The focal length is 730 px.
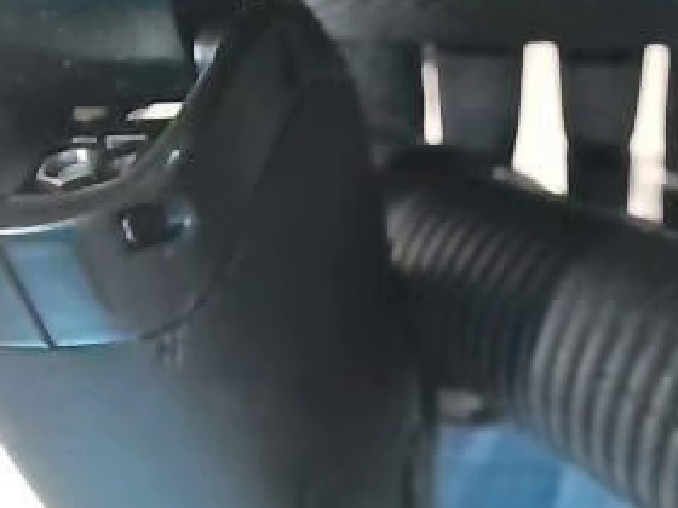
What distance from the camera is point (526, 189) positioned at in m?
0.098

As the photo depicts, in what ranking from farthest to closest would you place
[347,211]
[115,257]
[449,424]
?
[449,424]
[347,211]
[115,257]

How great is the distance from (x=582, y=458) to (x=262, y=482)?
0.110ft

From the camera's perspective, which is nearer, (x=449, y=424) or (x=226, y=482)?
(x=226, y=482)

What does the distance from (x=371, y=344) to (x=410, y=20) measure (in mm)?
44

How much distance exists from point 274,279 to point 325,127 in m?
0.016

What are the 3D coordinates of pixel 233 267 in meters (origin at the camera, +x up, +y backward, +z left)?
(-0.001, -0.056, 0.007)

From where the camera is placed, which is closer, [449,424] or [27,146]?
[27,146]

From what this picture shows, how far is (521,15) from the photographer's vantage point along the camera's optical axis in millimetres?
86

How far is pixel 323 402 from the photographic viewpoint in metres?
0.071

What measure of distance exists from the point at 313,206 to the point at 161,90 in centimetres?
1.6

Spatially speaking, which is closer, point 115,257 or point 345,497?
point 115,257

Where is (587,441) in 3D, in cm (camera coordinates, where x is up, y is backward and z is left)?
(-2.0, -7.3, -2.6)

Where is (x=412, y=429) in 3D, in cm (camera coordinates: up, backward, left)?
(-2.3, -9.3, -0.9)

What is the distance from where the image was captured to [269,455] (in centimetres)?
6.8

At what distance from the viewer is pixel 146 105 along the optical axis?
0.057m

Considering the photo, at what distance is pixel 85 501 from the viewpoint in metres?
0.069

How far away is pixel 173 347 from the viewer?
5.6cm

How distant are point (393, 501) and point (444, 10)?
0.200ft

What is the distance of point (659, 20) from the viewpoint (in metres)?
0.084

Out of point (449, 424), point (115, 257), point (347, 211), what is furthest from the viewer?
point (449, 424)

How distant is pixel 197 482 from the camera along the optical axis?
6.7 centimetres
